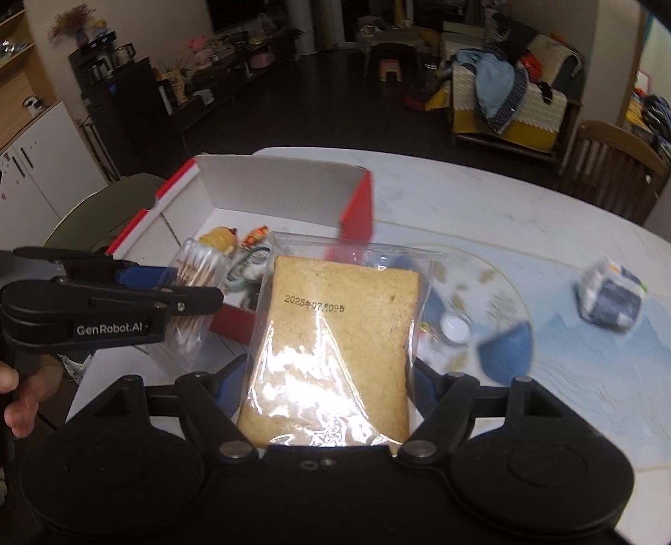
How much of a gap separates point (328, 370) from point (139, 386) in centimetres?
7.5

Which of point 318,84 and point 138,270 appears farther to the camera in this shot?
point 318,84

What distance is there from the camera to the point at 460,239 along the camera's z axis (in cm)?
41.2

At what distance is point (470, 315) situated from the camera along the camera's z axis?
0.345 m

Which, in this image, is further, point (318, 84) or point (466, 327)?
point (318, 84)

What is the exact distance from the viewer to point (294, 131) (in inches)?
83.47

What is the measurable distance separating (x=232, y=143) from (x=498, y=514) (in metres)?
2.517

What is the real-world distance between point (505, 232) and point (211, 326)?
0.429m

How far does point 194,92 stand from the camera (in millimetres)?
2173

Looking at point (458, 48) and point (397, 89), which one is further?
point (397, 89)

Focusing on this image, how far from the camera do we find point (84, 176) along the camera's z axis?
139.5 centimetres

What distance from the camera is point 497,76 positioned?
1185mm

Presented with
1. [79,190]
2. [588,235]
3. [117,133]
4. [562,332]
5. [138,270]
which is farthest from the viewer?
[117,133]

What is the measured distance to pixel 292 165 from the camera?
38.0 cm

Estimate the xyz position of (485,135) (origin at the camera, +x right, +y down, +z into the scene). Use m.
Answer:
(0.987, -0.954, 1.624)

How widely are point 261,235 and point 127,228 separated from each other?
18.8 centimetres

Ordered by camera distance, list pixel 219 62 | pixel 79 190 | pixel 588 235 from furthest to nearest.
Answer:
pixel 219 62 > pixel 79 190 > pixel 588 235

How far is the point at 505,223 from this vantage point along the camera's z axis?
0.421 meters

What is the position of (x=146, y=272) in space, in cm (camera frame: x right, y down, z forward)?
(-13.1, -1.0, 19.6)

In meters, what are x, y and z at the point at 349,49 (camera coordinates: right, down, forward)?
(0.308, -3.530, 3.648)

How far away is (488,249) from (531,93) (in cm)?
158.0

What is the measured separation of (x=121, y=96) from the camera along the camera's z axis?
1.426 metres

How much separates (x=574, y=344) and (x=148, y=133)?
8.107ft
